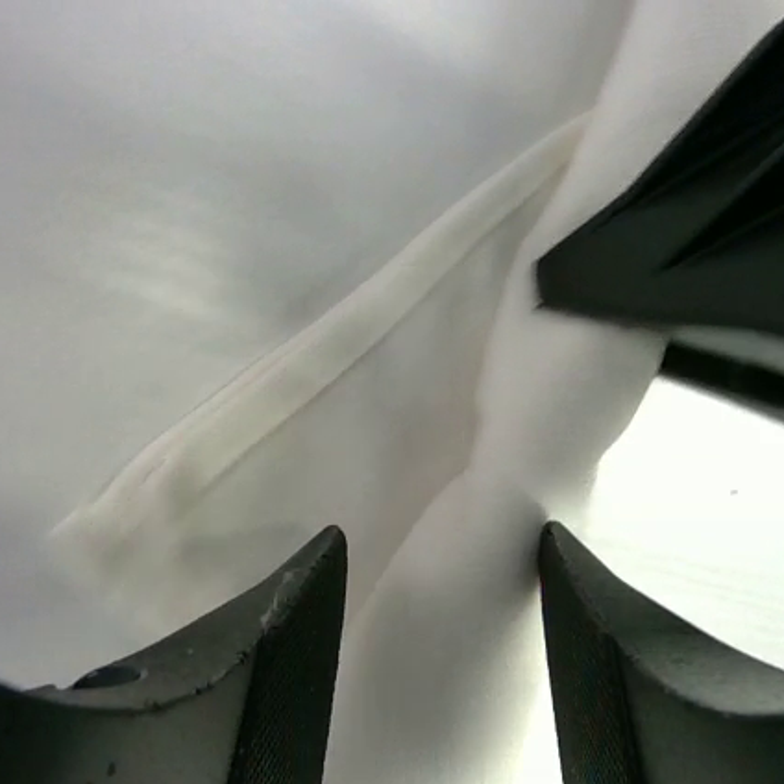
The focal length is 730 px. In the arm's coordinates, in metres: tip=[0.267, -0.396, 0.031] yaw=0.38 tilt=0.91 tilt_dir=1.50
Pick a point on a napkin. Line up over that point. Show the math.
Napkin: at (398, 426)
Spot straight below the gripper: (391, 519)
Error right in the image ≈ 0.001 m
Error up in the image ≈ 0.022 m
Image right, in the arm's axes = (cos(yaw), sin(yaw)) = (cos(0.38), sin(0.38)) = (0.929, 0.371)
Image up, in the arm's axes = (-sin(yaw), cos(yaw)) = (-0.371, 0.929)
Move = error right × image right + error up × image up = 0.001 × (0.929, 0.371) + 0.022 × (-0.371, 0.929) = (-0.007, 0.021) m
Target = tip + move = (0.267, -0.396) + (-0.007, 0.021) = (0.260, -0.375) m
Length of the move = √((-0.007)² + 0.021²) = 0.022 m
Lined up before moving (within 0.02 m)? 0.022 ≥ 0.02, so no
